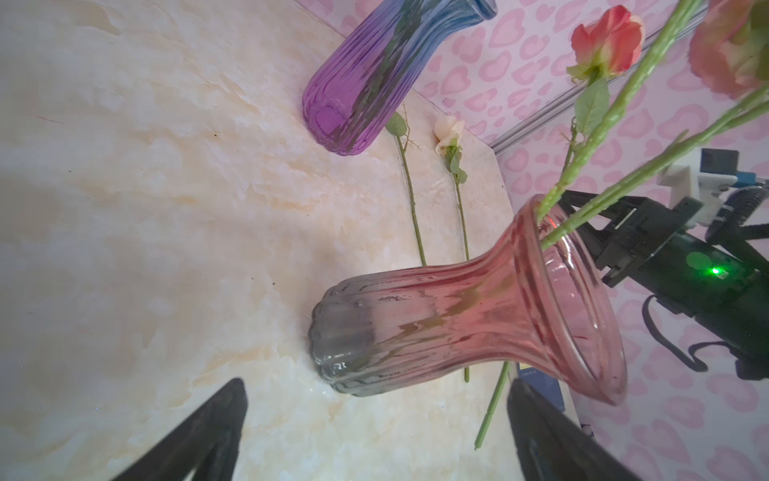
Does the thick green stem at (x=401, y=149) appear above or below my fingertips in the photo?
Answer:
above
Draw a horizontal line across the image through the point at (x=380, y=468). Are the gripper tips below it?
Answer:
no
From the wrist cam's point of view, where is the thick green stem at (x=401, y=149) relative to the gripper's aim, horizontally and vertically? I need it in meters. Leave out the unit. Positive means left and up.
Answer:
-0.055, 0.009
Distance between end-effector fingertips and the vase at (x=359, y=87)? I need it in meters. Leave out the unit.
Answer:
0.299
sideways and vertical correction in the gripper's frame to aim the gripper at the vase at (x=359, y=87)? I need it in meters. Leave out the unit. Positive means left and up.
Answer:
0.013, 0.096
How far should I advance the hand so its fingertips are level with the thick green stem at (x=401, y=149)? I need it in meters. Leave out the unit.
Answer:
0.431
